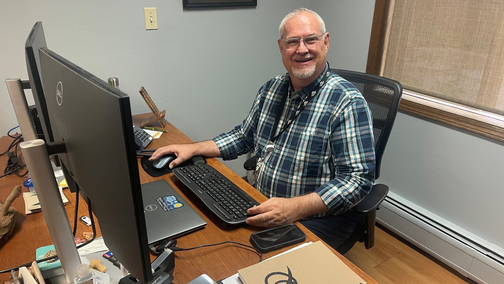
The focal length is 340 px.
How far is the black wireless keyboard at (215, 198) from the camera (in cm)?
113.3
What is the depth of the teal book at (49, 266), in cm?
78.8
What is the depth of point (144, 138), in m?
1.575
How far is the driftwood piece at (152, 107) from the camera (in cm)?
184.8
